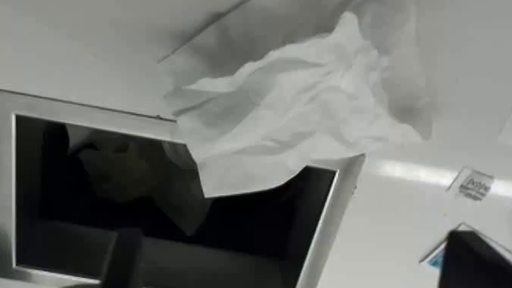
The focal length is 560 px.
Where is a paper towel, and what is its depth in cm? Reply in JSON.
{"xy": [301, 91], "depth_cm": 39.8}
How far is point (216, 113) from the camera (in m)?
0.408
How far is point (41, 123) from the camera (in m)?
0.451
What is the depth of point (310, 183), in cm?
46.6
